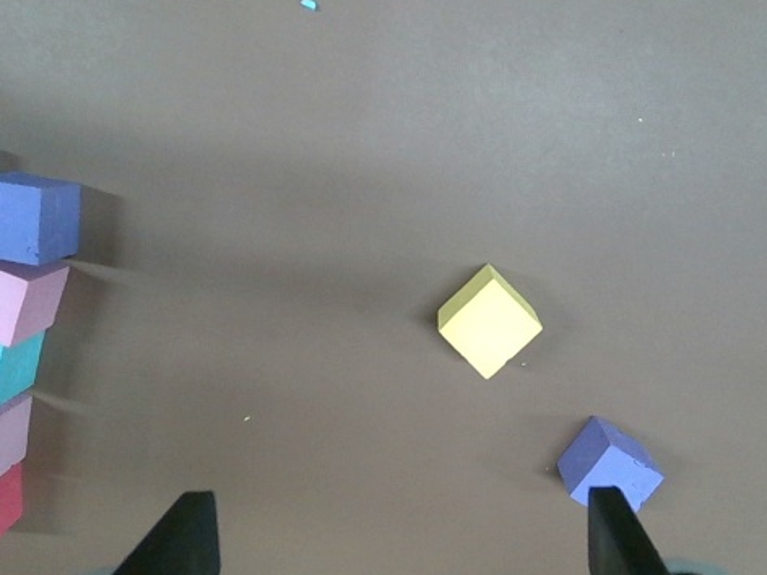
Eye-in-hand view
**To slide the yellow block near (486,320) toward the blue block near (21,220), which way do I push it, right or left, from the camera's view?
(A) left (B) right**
(A) left

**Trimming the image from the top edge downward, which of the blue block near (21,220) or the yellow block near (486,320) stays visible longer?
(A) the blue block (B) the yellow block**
(B) the yellow block

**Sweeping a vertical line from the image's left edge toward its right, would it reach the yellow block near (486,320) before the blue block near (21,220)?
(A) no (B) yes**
(A) no

